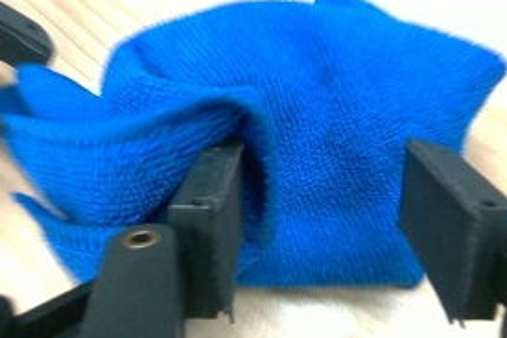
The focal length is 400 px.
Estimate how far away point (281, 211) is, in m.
0.14
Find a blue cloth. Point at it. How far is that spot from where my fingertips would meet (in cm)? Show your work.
Where the fingertips would meet: at (320, 167), depth ≈ 11.2 cm
Blue cloth: at (305, 117), depth ≈ 13.8 cm
Forward = object depth − fingertip depth = 13.8 − 11.2 = 2.6 cm
Right of the fingertips ≈ -0.3 cm
Down from the fingertips ≈ -1.6 cm
Straight-line distance = √(forward² + right² + down²) = √(2.6² + (-0.3)² + (-1.6)²) = 3.1 cm
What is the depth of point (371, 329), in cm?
12.8
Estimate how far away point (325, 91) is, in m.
0.14
